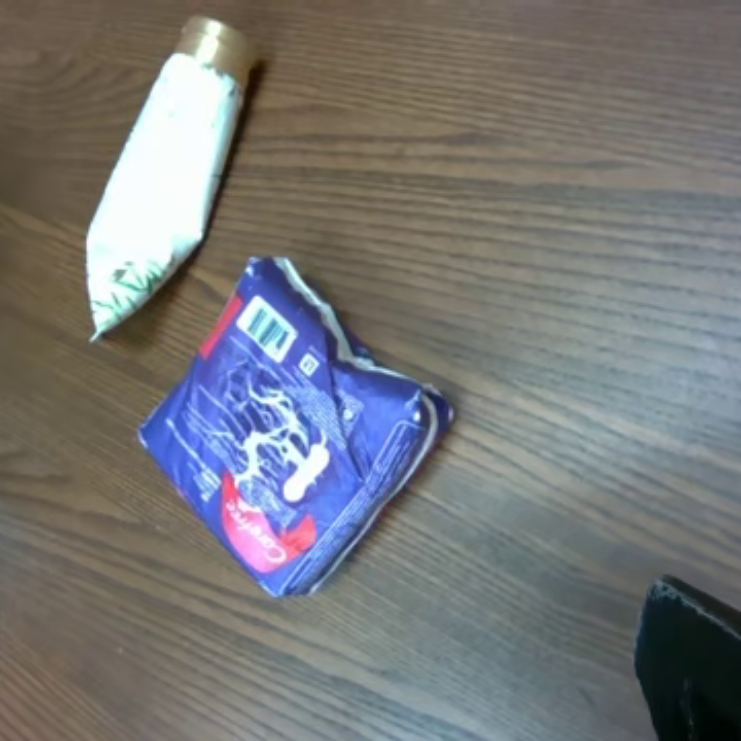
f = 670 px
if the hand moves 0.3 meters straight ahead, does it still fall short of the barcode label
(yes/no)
No.
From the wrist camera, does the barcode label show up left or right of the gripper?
Left.
